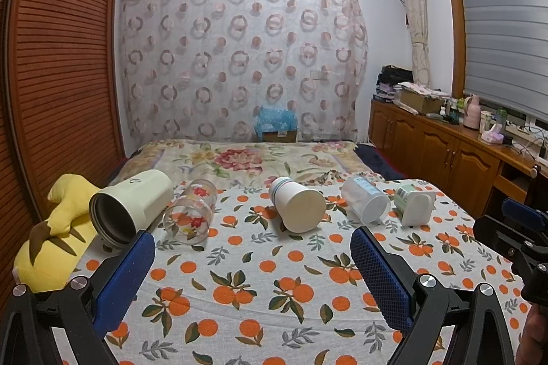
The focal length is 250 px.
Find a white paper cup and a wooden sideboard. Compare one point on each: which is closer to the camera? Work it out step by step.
White paper cup: at (301, 208), depth ≈ 33.7 cm
Wooden sideboard: at (442, 156), depth ≈ 126.6 cm
Compare the depths: 33.7 < 126.6
Answer: white paper cup
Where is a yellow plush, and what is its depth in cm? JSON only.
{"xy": [71, 236], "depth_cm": 42.9}
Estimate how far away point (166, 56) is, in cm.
195.3
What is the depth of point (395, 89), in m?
1.870
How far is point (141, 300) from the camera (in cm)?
22.6
